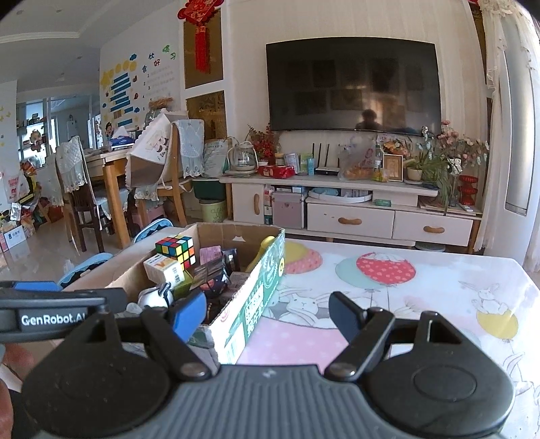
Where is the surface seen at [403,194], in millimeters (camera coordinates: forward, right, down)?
(1324, 801, -248)

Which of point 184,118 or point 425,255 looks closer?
point 425,255

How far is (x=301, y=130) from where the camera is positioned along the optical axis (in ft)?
5.331

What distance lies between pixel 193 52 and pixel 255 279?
7.106 ft

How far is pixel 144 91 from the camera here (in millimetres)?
1976

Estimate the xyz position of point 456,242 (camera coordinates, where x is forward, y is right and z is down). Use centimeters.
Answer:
(123.4, 115.9, 4.1)

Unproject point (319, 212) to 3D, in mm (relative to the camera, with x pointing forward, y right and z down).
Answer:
(1513, 306, -142)

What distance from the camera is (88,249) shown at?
5.632 ft

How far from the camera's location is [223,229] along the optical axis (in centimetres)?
53.6

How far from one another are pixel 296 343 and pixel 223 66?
6.587 feet

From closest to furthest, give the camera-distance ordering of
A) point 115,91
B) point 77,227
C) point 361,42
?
point 361,42 < point 77,227 < point 115,91

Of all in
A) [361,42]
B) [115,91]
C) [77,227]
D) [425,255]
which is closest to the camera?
[425,255]

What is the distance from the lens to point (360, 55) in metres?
1.254

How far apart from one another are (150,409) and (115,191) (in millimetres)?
1884

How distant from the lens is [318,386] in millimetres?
50

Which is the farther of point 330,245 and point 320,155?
point 320,155

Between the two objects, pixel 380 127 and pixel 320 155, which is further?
pixel 320 155

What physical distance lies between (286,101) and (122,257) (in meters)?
1.483

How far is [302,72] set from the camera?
4.724ft

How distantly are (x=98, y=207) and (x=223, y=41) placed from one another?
159.9 cm

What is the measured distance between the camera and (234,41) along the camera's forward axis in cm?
151.8

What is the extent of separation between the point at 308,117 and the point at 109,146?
56.02 inches

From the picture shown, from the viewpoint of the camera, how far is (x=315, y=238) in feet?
5.319
